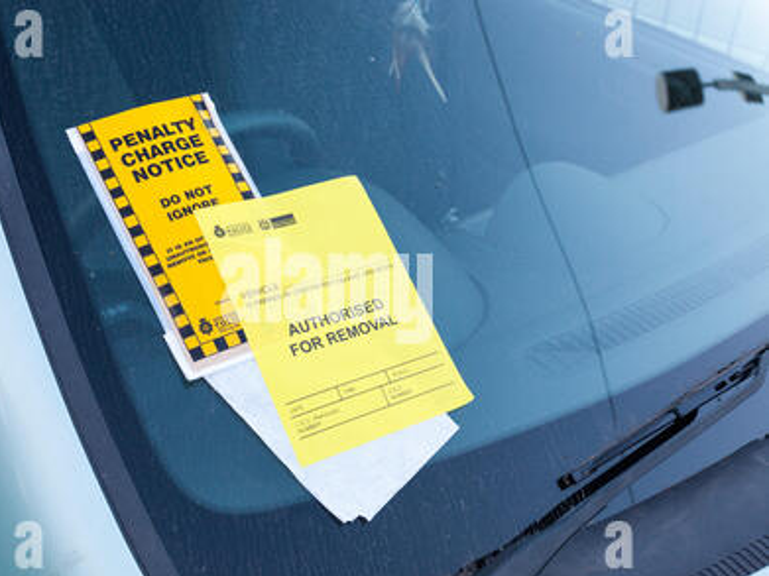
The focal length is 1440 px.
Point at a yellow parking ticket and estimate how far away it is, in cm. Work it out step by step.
Pixel: (331, 317)
Edge pixels: (262, 199), (398, 429)
Size in pixels = √((398 - 262)² + (429 - 199)²) = 267 px
Real size ≈ 19.5 cm
Distance = focal length × real size / size in pixels = 1440 × 19.5 / 267 = 105.2 cm
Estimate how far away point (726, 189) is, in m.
1.204
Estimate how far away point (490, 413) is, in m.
1.041
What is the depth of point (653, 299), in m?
1.115
